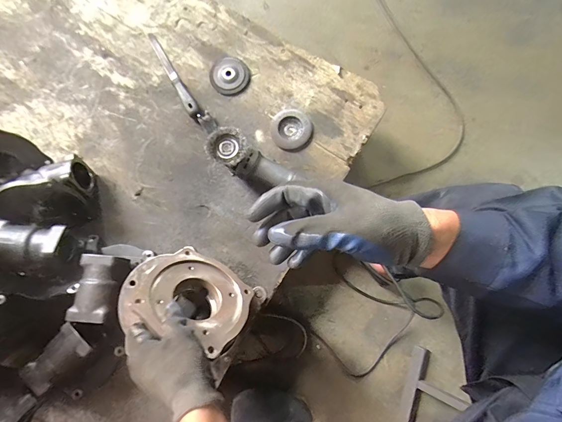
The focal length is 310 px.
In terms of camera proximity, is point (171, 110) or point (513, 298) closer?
point (513, 298)

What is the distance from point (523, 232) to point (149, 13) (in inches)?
37.20

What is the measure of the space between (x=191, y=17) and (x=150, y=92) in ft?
0.761

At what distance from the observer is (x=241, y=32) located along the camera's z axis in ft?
2.619

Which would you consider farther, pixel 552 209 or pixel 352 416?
pixel 352 416

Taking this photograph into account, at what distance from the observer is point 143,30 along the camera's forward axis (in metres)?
0.808

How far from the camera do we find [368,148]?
89.0cm

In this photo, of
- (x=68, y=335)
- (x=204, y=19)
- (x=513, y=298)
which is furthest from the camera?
(x=204, y=19)

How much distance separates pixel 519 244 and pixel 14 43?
114.5 centimetres

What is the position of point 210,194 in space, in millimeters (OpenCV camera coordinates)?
(-163, -39, 723)

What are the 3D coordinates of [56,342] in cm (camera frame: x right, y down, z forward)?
(-40.8, 24.0, 56.7)

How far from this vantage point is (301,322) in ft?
2.591

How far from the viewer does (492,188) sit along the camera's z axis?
1.248ft

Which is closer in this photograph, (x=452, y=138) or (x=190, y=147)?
(x=190, y=147)

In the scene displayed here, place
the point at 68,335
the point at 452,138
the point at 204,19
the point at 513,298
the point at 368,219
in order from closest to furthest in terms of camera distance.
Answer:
the point at 368,219, the point at 513,298, the point at 68,335, the point at 204,19, the point at 452,138

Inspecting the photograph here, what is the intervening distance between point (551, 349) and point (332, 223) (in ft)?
1.133

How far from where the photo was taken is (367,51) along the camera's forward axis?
0.940 meters

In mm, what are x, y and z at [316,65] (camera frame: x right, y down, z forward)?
(88, -360, 773)

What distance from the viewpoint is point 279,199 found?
31.2 centimetres

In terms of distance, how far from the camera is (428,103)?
2.992 feet

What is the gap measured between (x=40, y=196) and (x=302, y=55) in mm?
679

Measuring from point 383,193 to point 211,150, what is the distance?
0.486 metres

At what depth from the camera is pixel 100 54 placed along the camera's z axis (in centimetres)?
79.5
